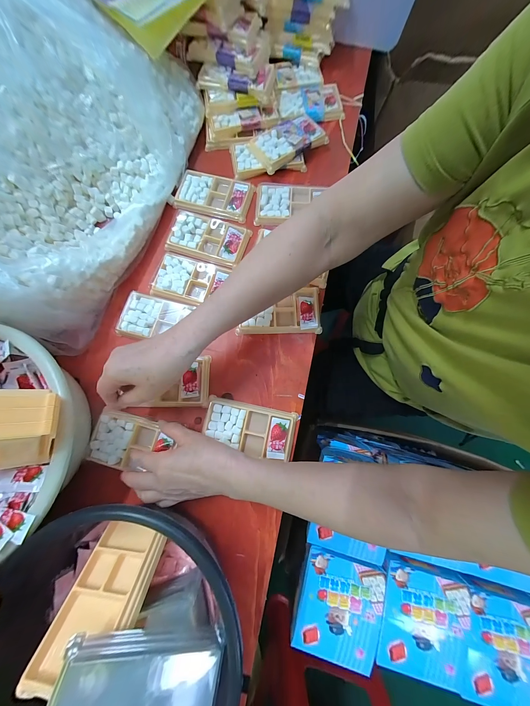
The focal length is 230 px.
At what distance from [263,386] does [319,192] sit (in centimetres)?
36.4

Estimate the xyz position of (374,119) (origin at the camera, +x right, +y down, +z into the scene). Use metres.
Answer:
(0.292, -0.622, 0.599)

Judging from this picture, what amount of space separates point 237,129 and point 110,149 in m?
0.23

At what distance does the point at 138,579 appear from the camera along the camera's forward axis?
9.60 inches

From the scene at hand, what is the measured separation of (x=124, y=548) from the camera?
0.881 ft

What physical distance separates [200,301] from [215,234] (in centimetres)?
12.5

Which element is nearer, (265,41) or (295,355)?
(295,355)

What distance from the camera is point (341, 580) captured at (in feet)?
1.38

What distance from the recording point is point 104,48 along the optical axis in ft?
1.11

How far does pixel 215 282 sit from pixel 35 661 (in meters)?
0.46

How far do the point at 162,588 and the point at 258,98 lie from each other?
30.61 inches

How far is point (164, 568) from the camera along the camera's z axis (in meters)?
0.30

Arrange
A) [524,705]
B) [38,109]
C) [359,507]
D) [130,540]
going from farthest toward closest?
1. [524,705]
2. [38,109]
3. [130,540]
4. [359,507]

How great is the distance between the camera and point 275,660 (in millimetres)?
899

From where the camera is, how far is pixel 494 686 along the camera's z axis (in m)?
0.38

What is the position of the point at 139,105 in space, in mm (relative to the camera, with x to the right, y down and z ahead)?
(-206, -407, 371)

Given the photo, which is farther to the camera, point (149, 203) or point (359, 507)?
point (149, 203)

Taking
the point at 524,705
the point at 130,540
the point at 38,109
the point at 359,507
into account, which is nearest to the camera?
the point at 359,507

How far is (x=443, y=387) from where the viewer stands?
0.823 ft

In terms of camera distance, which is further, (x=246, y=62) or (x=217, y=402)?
(x=246, y=62)

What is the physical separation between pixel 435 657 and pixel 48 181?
1044 mm

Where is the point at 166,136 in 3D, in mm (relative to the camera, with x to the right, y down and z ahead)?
(-175, -387, 401)

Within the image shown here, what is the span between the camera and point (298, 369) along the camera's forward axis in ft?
1.17
